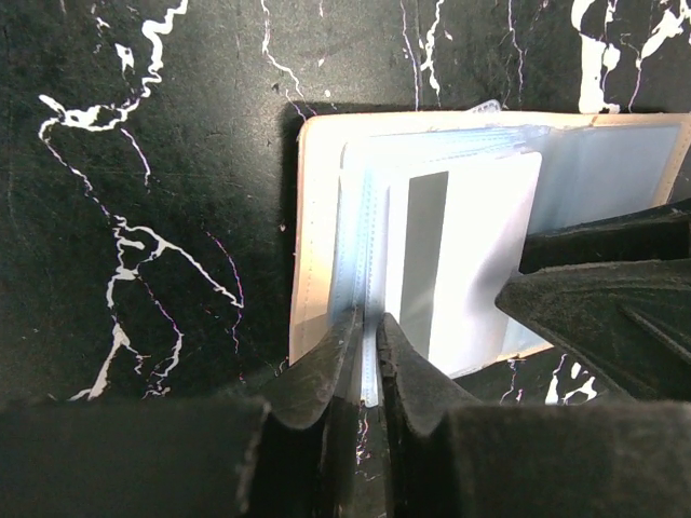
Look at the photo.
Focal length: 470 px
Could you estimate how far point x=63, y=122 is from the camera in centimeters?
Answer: 10.1 centimeters, roughly.
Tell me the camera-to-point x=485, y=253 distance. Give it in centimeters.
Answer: Roughly 15.5 centimeters.
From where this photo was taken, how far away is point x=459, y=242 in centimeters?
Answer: 14.9 centimeters from the camera.
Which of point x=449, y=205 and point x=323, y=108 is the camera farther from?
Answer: Point x=449, y=205.
